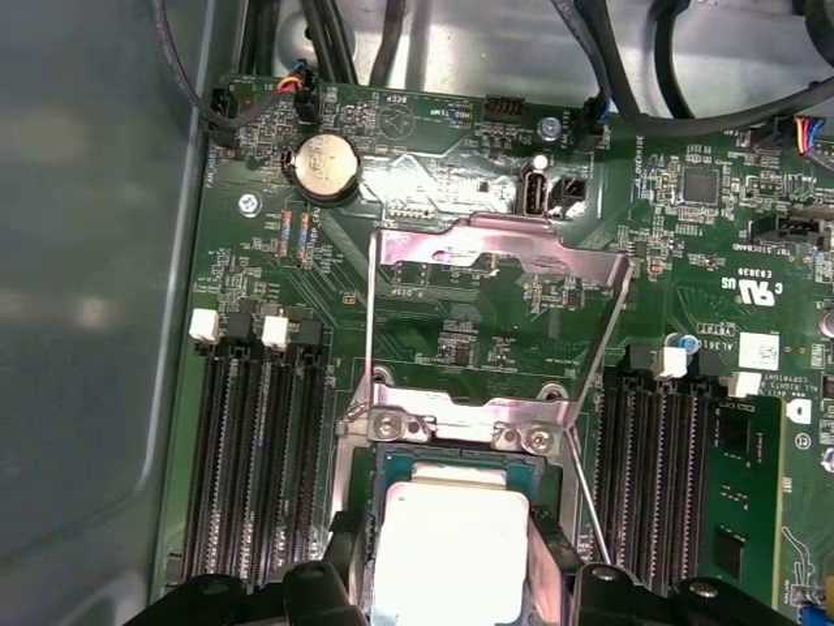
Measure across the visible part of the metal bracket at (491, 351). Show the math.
Real size ≈ 6.9 cm
Opposite edges: (483, 441), (504, 216)
Size in pixels = sqrt((504 - 483)^2 + (441 - 216)^2) = 226 px
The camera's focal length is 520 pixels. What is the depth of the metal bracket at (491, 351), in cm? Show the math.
Depth = focal length * real size / size in pixels = 520 * 6.9 / 226 = 15.9 cm
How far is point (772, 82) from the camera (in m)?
0.187
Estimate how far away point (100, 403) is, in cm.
12.6
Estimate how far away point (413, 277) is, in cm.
16.6
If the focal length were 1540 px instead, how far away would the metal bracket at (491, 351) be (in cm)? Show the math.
Depth = focal length * real size / size in pixels = 1540 * 6.9 / 226 = 47.0 cm
